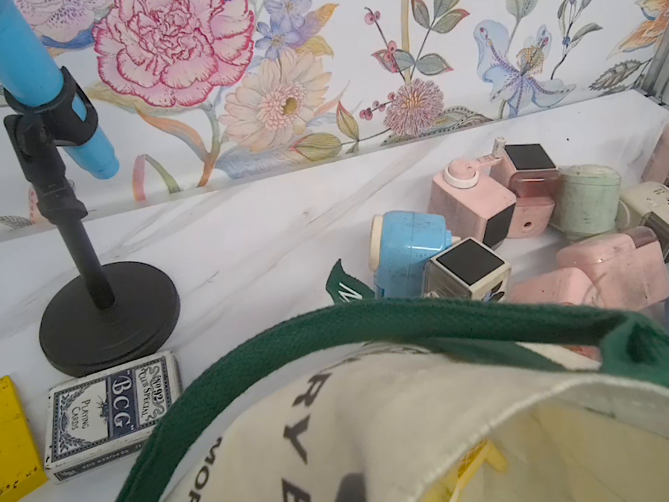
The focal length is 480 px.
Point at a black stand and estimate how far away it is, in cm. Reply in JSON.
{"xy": [109, 317], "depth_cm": 40.2}
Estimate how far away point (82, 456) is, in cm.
32.5
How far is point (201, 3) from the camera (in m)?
0.466
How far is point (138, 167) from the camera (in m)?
0.538
